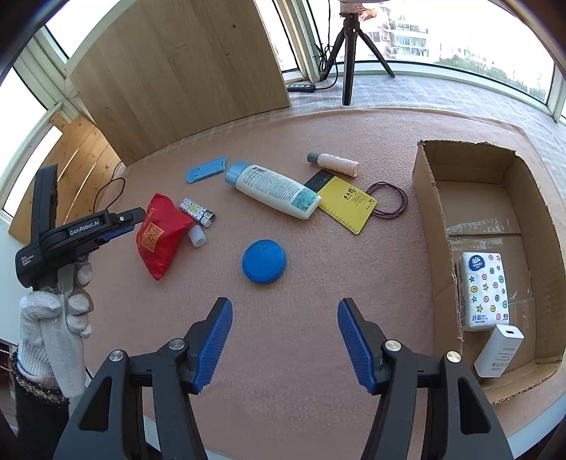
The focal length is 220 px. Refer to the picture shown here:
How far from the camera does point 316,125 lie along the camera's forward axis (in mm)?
327

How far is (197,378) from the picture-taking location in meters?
0.062

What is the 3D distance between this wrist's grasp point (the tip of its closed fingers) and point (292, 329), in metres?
0.095

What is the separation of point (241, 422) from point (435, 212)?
0.289 m

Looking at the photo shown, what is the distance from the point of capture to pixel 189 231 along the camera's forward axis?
0.296 metres

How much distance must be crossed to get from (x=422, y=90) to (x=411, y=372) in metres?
0.519

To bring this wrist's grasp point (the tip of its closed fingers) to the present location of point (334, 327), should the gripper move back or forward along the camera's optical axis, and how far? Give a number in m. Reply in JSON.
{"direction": "forward", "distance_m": 0.070}

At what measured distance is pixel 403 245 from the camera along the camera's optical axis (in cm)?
20.9

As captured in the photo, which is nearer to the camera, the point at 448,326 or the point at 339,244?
the point at 448,326

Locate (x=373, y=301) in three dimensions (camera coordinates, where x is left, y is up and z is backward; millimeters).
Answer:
(-88, -55, -198)

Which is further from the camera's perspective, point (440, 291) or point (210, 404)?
point (210, 404)

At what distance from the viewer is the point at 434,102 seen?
0.286 metres

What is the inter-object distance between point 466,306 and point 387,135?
10.23 inches

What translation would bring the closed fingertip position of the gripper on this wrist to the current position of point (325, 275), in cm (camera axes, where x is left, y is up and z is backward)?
(-4.2, 0.5, -9.4)

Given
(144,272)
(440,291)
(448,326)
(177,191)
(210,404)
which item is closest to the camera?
(448,326)

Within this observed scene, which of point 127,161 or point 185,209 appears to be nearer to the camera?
point 185,209

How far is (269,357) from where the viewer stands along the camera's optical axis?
204mm

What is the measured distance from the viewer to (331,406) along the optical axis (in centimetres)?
16.5

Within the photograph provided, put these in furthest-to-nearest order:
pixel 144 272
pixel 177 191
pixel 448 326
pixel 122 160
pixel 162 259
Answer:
pixel 122 160
pixel 177 191
pixel 144 272
pixel 162 259
pixel 448 326

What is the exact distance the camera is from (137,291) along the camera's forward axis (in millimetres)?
299

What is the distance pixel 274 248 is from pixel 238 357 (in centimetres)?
12.8

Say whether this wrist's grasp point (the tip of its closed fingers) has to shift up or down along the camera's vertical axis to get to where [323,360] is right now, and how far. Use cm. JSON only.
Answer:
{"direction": "down", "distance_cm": 7.4}

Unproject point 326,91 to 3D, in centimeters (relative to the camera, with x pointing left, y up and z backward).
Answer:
(-9.0, 32.8, -37.4)

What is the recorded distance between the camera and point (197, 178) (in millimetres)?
352

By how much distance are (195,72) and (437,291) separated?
0.534 m

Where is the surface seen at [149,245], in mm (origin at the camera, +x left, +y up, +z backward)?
(190, 1, -266)

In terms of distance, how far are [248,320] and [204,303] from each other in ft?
0.212
